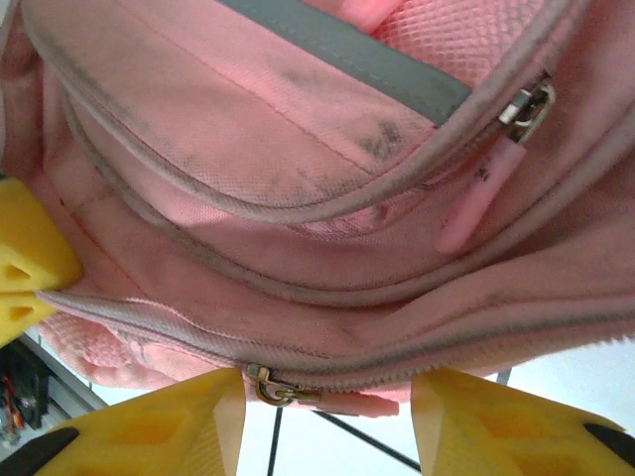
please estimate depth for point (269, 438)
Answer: The z-distance from the camera to point (269, 438) is 22.1 cm.
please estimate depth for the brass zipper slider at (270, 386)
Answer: The z-distance from the camera to the brass zipper slider at (270, 386) is 9.8 cm.
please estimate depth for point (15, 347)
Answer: The z-distance from the camera to point (15, 347) is 40.7 cm.
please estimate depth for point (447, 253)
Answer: The z-distance from the camera to point (447, 253) is 10.9 cm.
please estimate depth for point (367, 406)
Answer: The z-distance from the camera to point (367, 406) is 10.3 cm.
